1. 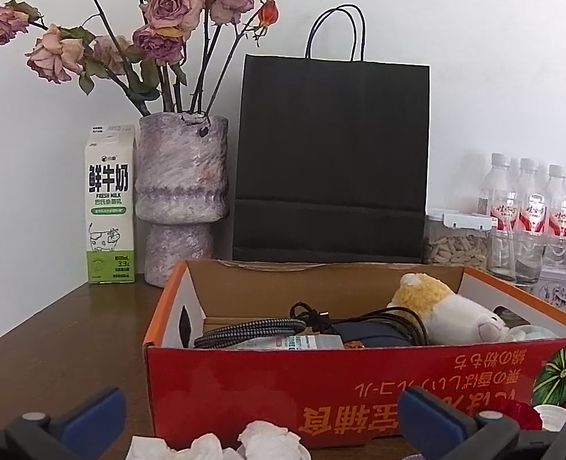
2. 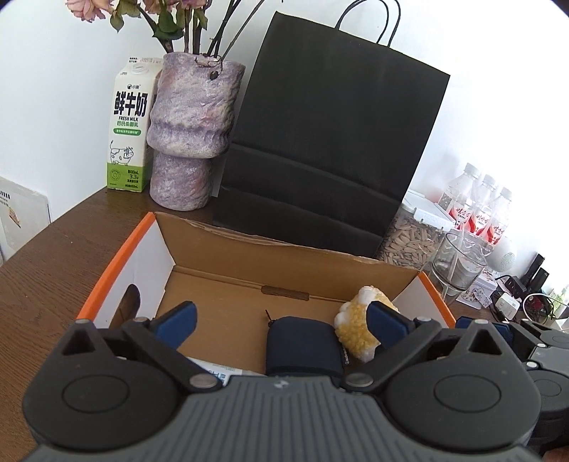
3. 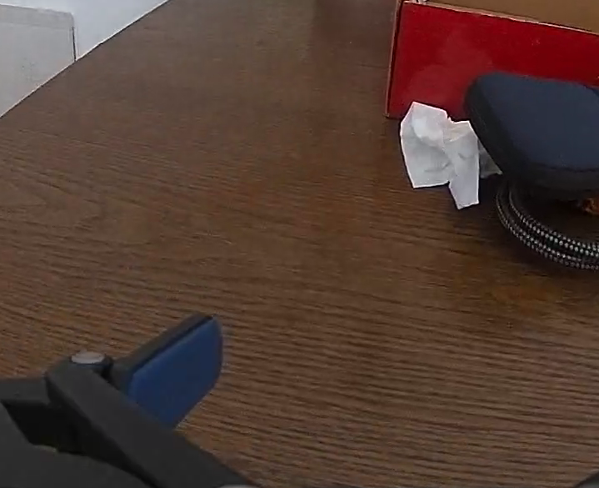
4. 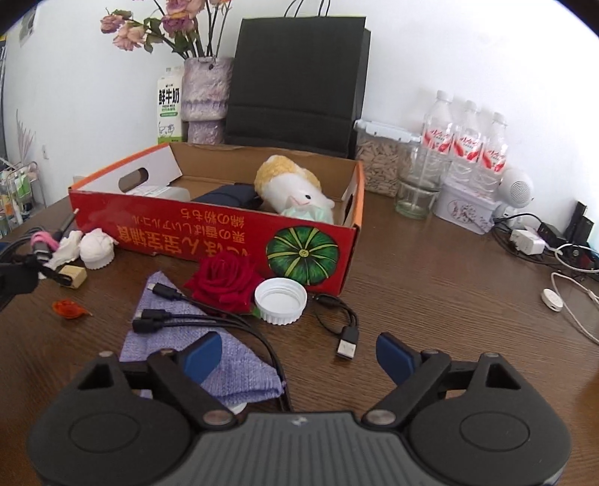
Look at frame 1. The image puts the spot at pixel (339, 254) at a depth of 22.3 inches.
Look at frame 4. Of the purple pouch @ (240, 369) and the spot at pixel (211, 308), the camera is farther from the spot at pixel (211, 308).
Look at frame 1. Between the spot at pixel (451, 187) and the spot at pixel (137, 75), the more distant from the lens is the spot at pixel (451, 187).
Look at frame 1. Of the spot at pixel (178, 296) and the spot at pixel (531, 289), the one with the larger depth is the spot at pixel (531, 289).
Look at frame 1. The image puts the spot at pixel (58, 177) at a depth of 26.6 inches.
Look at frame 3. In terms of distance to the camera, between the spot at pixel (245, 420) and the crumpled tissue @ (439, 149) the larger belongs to the crumpled tissue @ (439, 149).
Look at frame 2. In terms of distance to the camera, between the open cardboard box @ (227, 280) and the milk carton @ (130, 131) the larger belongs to the milk carton.
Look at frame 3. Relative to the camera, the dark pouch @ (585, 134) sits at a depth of 9.4 inches.
